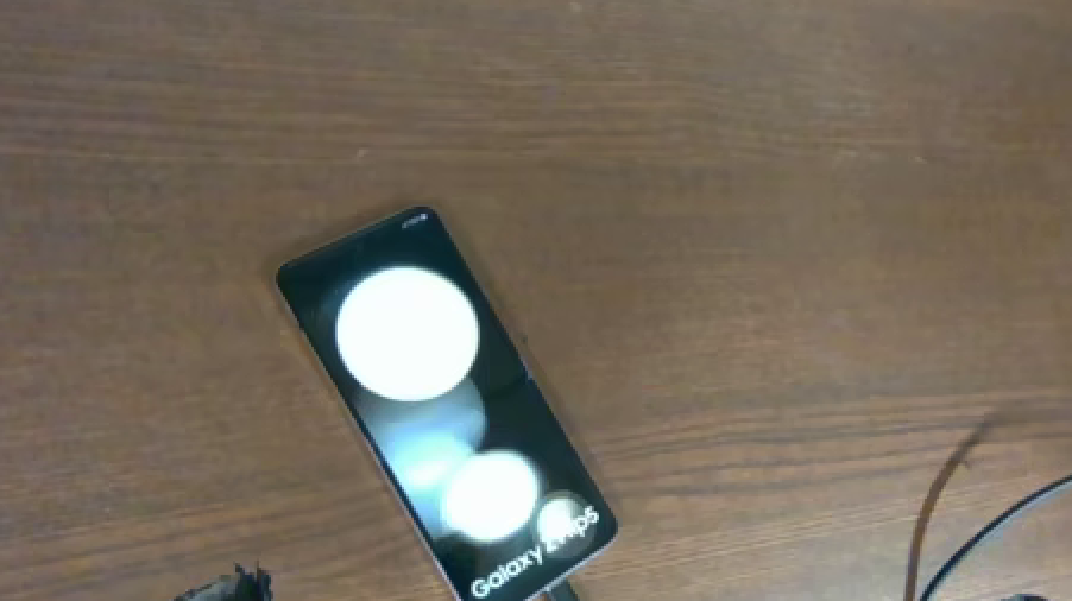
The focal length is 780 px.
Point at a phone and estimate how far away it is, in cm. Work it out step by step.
Position in the image: (502, 500)
Opposite edges: (349, 235), (550, 583)
Size in pixels = √((550 − 349)² + (583 − 235)²) = 402 px
Actual size ≈ 16.4 cm
Distance from the camera = focal length × actual size ÷ size in pixels = 780 × 16.4 ÷ 402 = 31.8 cm
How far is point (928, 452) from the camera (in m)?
0.40
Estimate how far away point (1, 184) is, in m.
0.28
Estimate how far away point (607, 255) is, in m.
0.36
